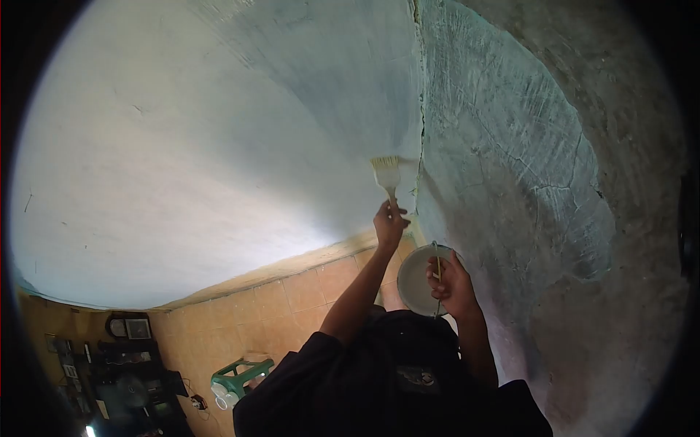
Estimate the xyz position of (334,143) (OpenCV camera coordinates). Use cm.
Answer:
(-4.3, -17.8, 46.6)

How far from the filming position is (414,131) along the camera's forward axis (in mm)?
489

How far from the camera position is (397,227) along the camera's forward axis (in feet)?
1.767

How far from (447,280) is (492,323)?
0.211m

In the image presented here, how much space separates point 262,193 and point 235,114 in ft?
0.907

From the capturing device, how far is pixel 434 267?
43.1cm

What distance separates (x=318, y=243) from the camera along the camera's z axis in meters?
1.151

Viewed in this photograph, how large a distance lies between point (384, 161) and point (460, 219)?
0.246 m

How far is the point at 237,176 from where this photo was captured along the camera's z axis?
17.91 inches

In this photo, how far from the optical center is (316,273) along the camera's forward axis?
1.631 m

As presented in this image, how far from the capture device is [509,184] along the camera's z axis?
0.242 metres

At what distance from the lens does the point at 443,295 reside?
1.333 ft

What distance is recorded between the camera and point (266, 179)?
1.645ft

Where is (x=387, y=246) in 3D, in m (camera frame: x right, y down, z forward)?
(0.079, 0.049, 0.532)

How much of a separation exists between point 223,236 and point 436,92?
28.86 inches

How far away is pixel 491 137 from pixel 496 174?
0.056m

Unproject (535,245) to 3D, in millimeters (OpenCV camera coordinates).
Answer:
(235, 26, 220)
